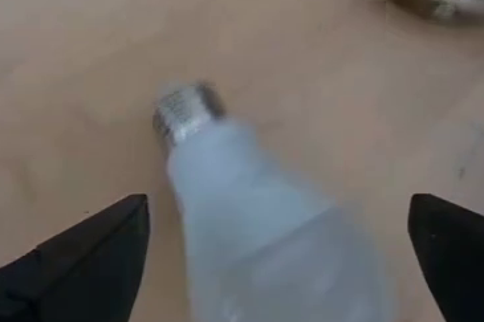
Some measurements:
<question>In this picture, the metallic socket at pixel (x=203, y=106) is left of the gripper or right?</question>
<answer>Left, I think.</answer>
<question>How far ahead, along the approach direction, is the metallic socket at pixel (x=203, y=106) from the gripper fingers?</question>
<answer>4.9 cm.</answer>
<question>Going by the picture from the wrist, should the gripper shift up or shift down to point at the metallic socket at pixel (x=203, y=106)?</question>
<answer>Looks like up.</answer>
